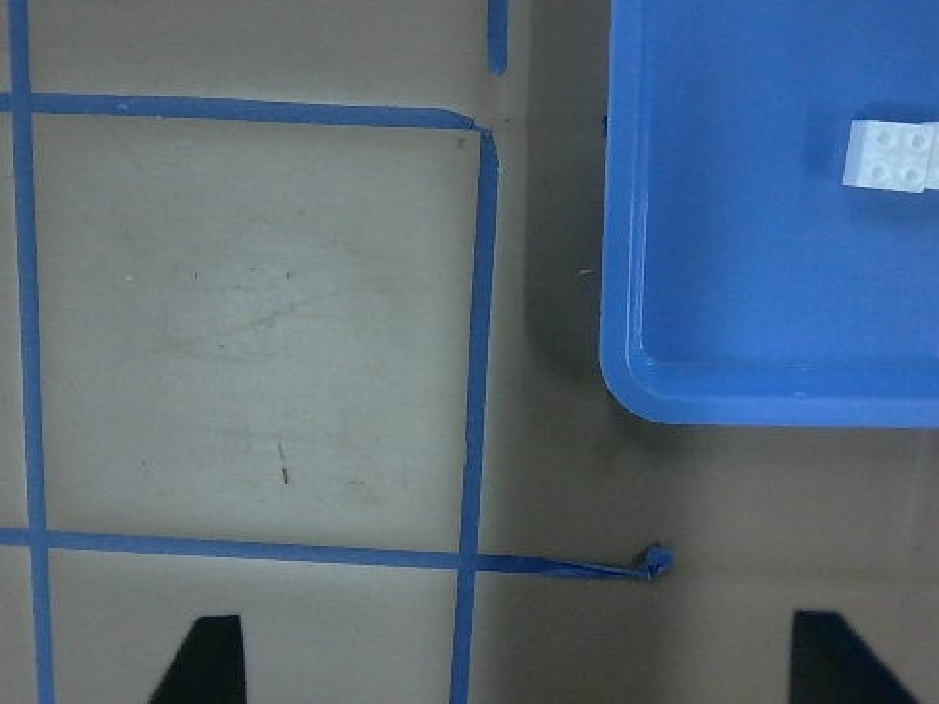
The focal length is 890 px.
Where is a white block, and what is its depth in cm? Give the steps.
Pixel: (891, 153)
Edges: (885, 187), (892, 122)
Apparent size = sqrt((892 - 885)^2 + (187 - 122)^2) = 65 px
Actual size ≈ 3.1 cm
Depth = focal length * actual size / apparent size = 890 * 3.1 / 65 = 42.4 cm
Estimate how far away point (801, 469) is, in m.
0.48
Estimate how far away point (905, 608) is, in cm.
49.3
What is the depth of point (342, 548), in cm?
49.9
